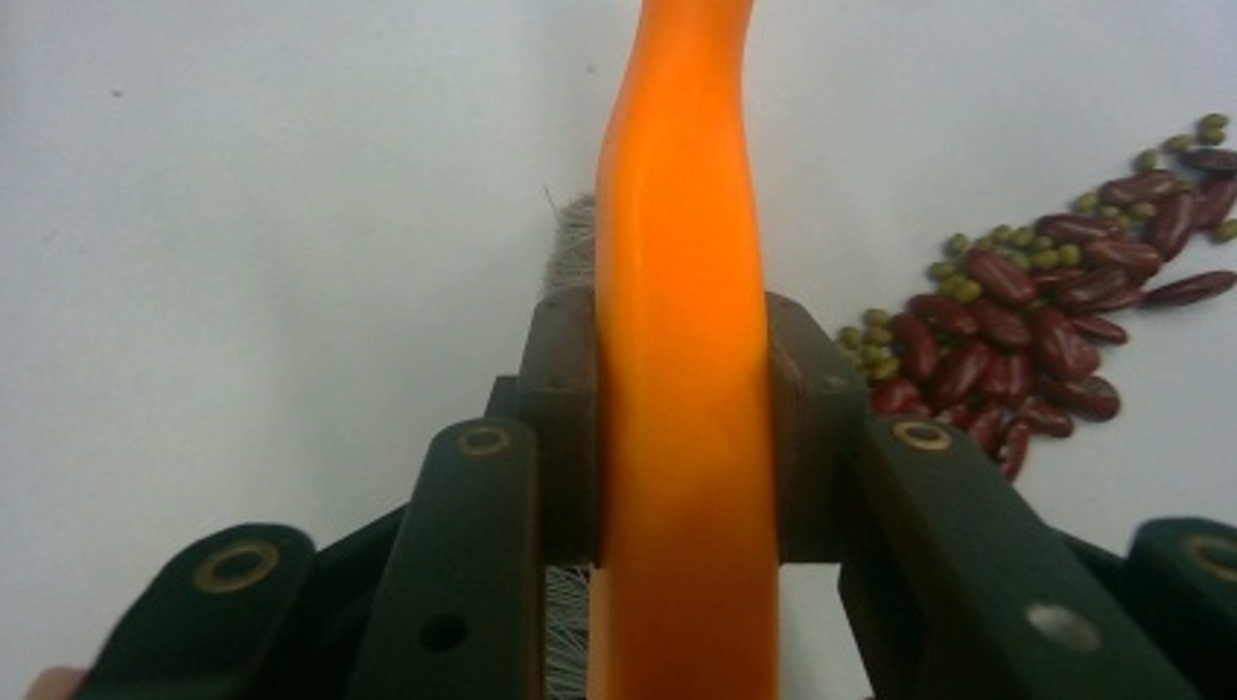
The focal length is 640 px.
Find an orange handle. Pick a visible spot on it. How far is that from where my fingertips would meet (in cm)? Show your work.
Where the fingertips would meet: at (667, 398), depth ≈ 11.2 cm
Orange handle: at (684, 581), depth ≈ 8.0 cm
Forward = object depth - fingertip depth = 8.0 - 11.2 = -3.2 cm
Right of the fingertips ≈ 0.0 cm
Down from the fingertips ≈ 2.1 cm
Distance = √(forward² + right² + down²) = √((-3.2)² + 0.0² + 2.1²) = 3.8 cm
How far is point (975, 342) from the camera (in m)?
0.14
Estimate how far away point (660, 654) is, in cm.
7.9
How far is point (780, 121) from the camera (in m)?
0.16
